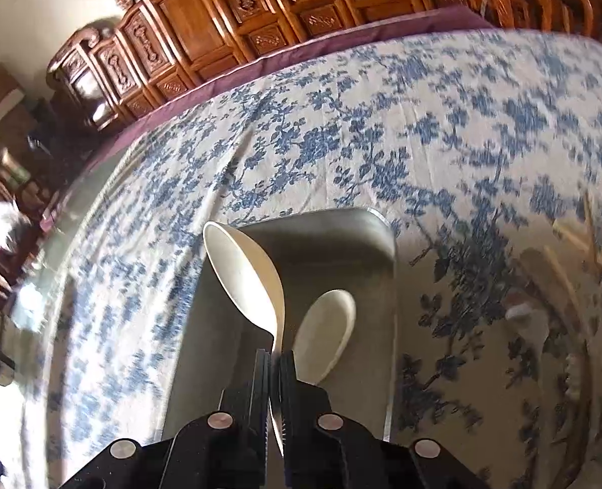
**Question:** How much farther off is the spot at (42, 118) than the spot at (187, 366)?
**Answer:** About 110.3 cm

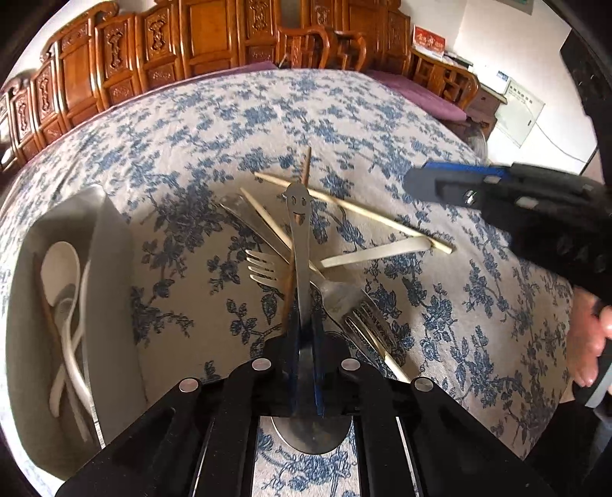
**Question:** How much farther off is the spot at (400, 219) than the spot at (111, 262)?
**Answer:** About 8.1 cm

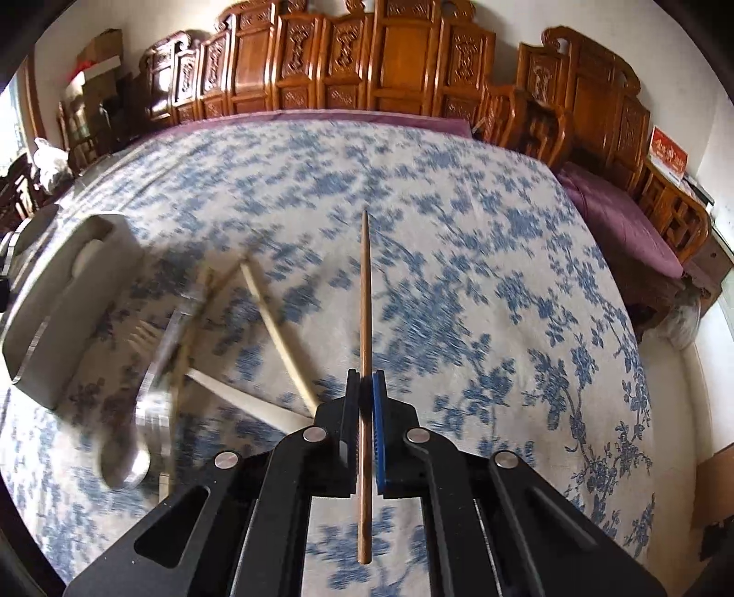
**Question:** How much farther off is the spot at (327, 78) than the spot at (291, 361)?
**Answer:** About 70.9 cm

